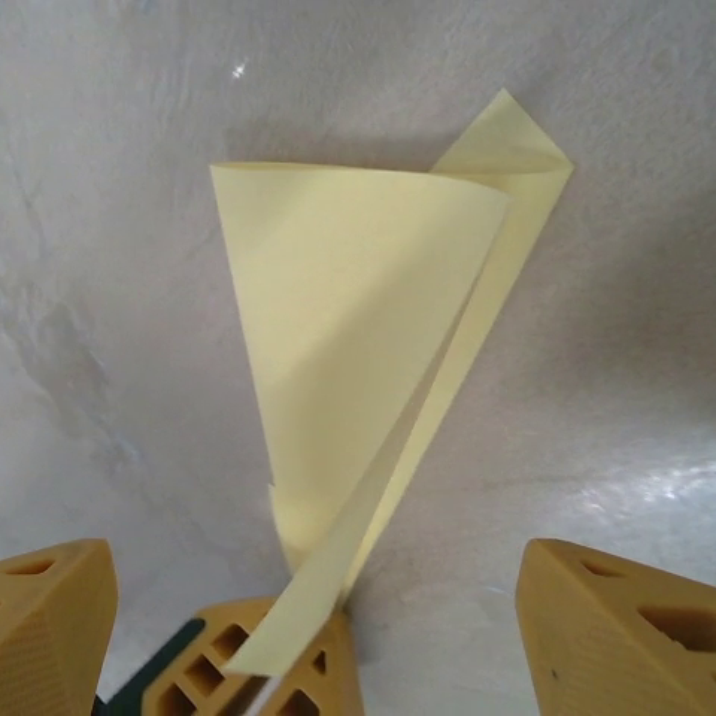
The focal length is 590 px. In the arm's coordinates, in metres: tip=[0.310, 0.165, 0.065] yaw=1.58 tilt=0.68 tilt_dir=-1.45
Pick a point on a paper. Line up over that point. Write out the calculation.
Paper: pixel (373, 276)
Going straight down, the gripper lands at: (470, 411)
Error right in the picture ≈ -0.025 m
Error up in the picture ≈ 0.025 m
Picture right, in the arm's axes = (cos(yaw), sin(yaw)) = (cos(1.58), sin(1.58)) = (-0.009, 1.000)
Picture up, in the arm's axes = (-sin(yaw), cos(yaw)) = (-1.000, -0.009)
Move = error right * picture right + error up * picture up = -0.025 * (-0.009, 1.000) + 0.025 * (-1.000, -0.009) = (-0.025, -0.025) m
Target = tip + move = (0.310, 0.165) + (-0.025, -0.025) = (0.285, 0.140) m
Length of the move = sqrt((-0.025)^2 + (-0.025)^2) = 0.035 m
Already lined up (within 0.02 m)? 0.035 >= 0.02, so no
